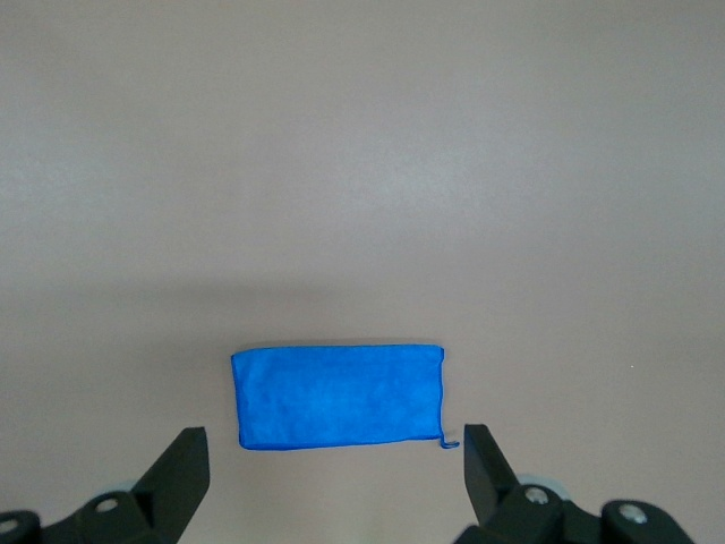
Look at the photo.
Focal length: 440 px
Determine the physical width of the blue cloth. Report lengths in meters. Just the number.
0.145
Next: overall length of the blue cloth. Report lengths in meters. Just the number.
0.294
